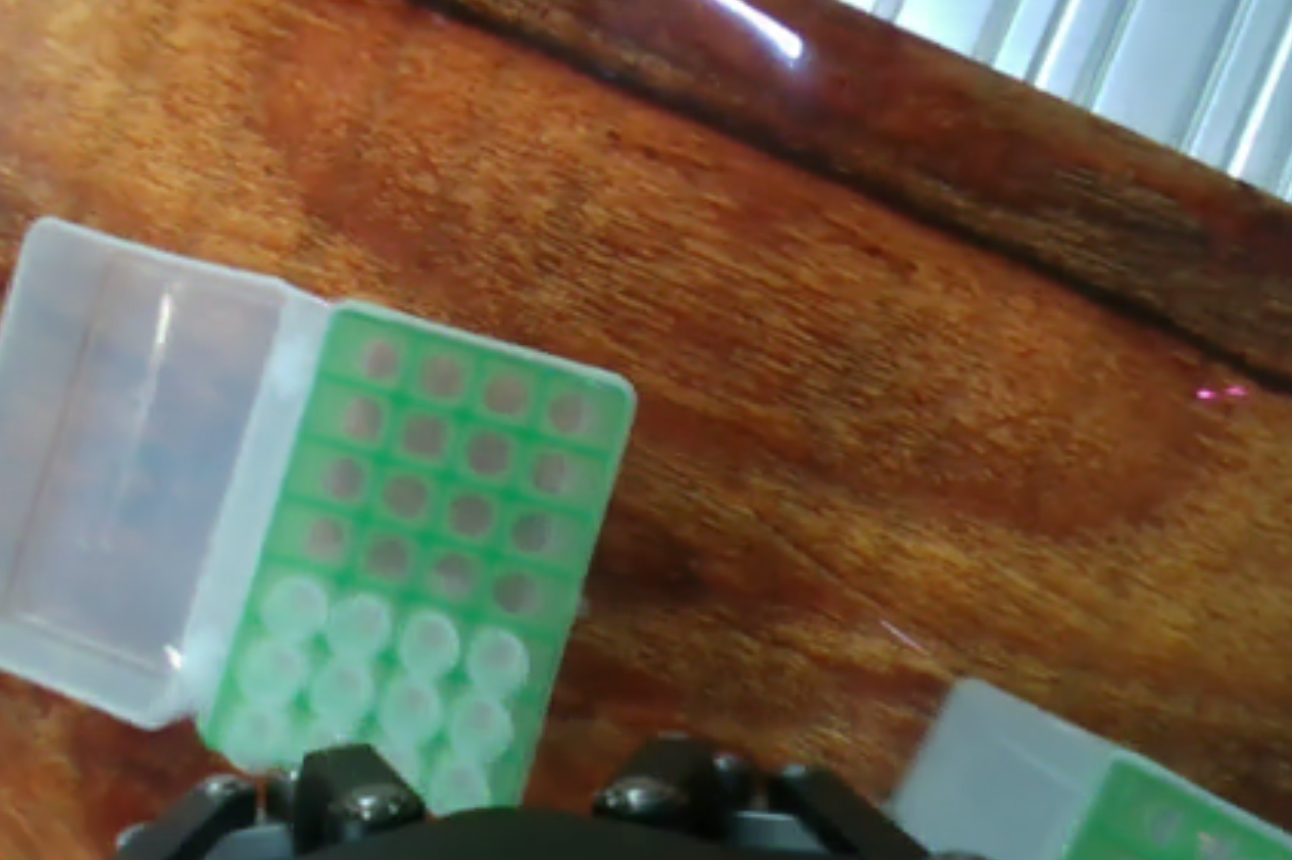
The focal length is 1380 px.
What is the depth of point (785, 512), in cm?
50.6
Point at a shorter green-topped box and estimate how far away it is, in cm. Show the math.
Position in the image: (283, 488)
Endpoints: (200, 727), (320, 300)
Size in pixels = sqrt((320 - 200)^2 + (727 - 300)^2) = 444 px
Physical size: about 11.8 cm
Distance from the camera = focal length * physical size / size in pixels = 1380 * 11.8 / 444 = 36.7 cm
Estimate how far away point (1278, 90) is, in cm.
51.8
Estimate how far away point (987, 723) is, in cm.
46.9
